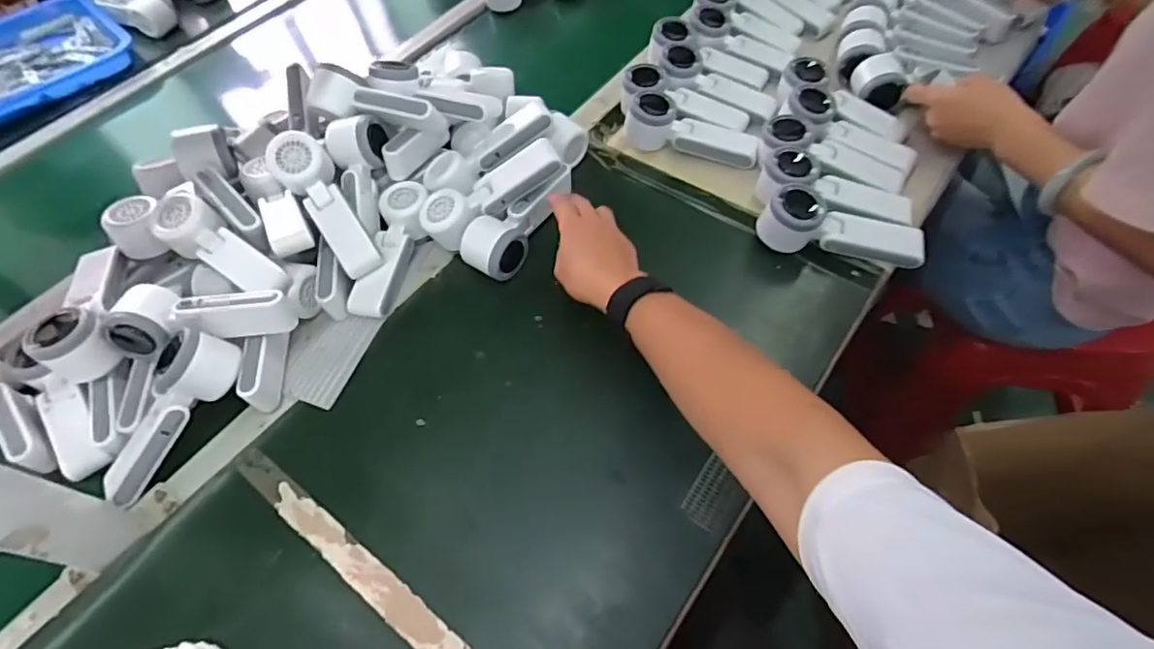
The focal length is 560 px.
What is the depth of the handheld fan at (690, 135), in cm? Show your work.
Edges: (625, 118), (757, 142)
True size ≈ 16.4 cm
Size in the image = √((757 - 625)² + (142 - 118)²) = 134 px
Depth = focal length · true size / size in the image = 560 · 16.4 / 134 = 68.5 cm
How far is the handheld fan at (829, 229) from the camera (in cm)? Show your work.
Edges: (759, 215), (923, 235)
True size ≈ 17.5 cm
Size in the image = √((923 - 759)² + (235 - 215)²) = 165 px
Depth = focal length · true size / size in the image = 560 · 17.5 / 165 = 59.4 cm
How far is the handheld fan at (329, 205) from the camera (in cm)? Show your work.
Edges: (278, 135), (377, 267)
True size ≈ 18.1 cm
Size in the image = √((377 - 278)² + (267 - 135)²) = 165 px
Depth = focal length · true size / size in the image = 560 · 18.1 / 165 = 61.4 cm
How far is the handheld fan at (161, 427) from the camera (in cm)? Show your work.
Edges: (220, 338), (116, 505)
True size ≈ 18.3 cm
Size in the image = √((220 - 116)² + (505 - 338)²) = 197 px
Depth = focal length · true size / size in the image = 560 · 18.3 / 197 = 52.0 cm
